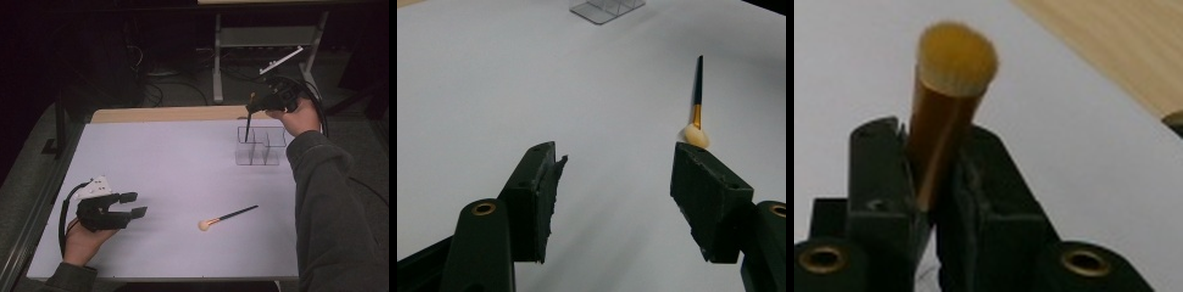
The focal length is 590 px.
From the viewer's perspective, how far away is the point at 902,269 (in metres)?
0.078

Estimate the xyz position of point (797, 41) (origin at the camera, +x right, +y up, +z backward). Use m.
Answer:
(-0.112, 0.062, -0.331)

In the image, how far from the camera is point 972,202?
0.274ft

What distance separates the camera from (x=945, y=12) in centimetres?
34.7

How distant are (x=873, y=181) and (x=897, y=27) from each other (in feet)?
0.878

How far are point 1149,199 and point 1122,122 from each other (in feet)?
0.142

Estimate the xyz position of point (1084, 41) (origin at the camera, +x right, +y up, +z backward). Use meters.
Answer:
(0.057, 0.064, -0.376)

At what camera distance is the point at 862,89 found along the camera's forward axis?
0.320 m

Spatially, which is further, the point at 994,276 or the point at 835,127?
the point at 835,127

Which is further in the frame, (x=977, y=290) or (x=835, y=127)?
(x=835, y=127)

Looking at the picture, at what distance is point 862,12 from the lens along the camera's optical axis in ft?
1.122

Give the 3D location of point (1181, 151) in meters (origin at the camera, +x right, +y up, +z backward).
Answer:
(0.095, -0.002, -0.324)

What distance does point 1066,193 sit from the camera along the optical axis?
12.11 inches

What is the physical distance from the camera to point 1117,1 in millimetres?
390

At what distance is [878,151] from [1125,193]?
0.234 meters

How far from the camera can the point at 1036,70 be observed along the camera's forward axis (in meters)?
0.336

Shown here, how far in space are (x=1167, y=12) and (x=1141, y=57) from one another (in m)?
0.039

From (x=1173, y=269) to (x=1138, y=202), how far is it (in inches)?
1.35

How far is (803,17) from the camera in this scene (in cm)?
33.7

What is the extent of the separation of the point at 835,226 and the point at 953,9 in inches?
10.89
